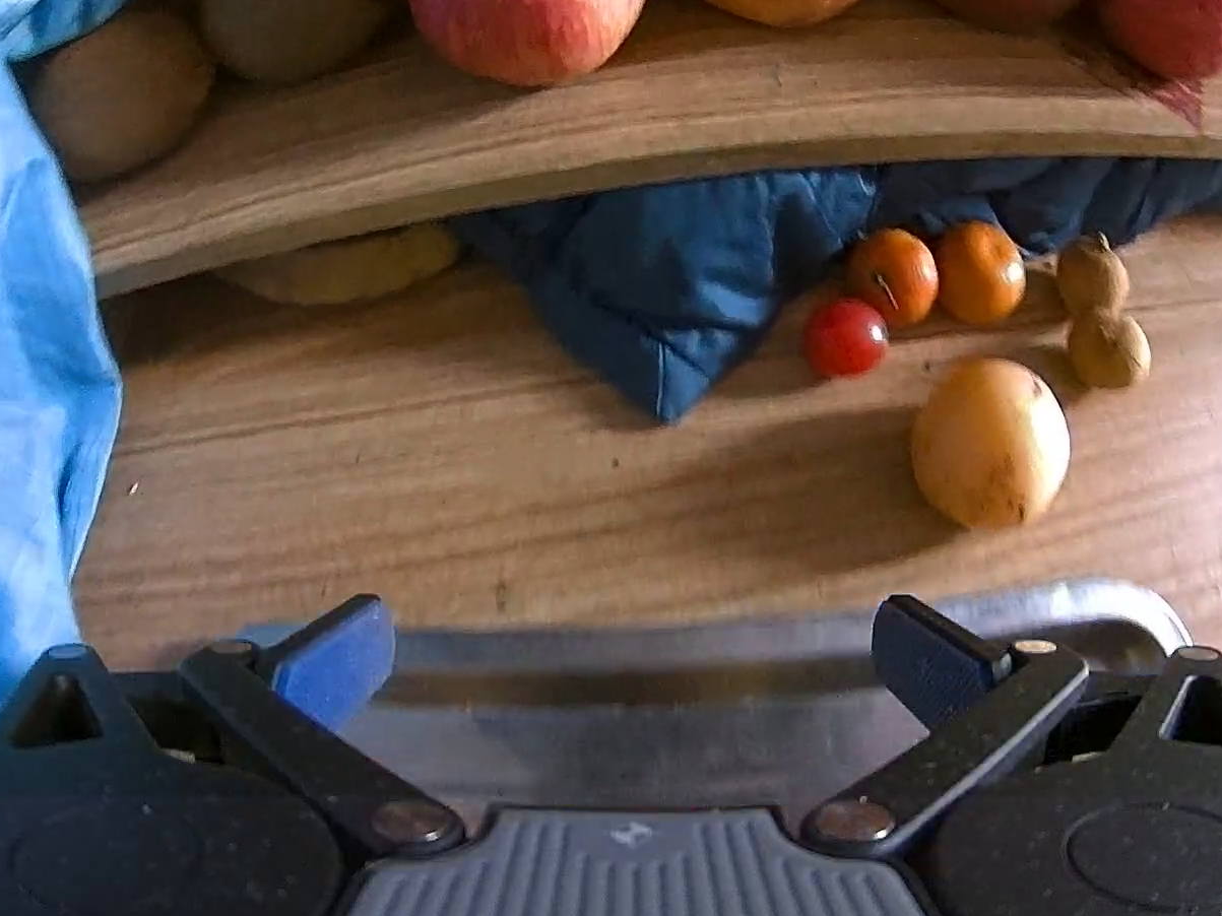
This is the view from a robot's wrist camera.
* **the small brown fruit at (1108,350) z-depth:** 202 millimeters
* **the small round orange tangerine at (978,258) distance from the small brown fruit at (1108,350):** 52 millimeters
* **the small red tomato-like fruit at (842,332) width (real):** 25 millimeters
